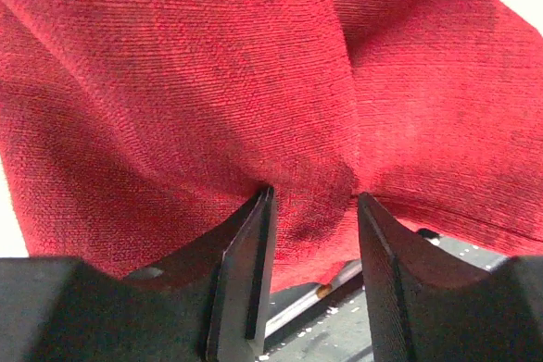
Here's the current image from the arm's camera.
> Along the approach direction, how far is the cloth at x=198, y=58 past the fingertips? Report lengths in cm.
1.3 cm
> In the left-right direction, how far is the cloth from the fingers? Report lengths in cm.
left 3.3 cm
